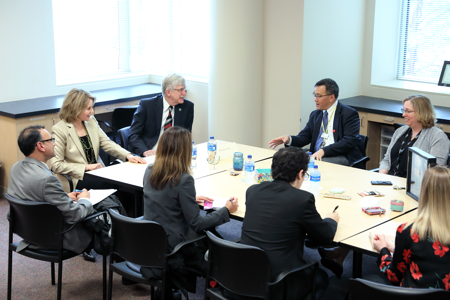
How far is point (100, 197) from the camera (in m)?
3.29
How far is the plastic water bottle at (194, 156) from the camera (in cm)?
388.1
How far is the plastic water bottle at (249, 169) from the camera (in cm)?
337.3
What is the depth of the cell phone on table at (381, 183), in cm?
329.9
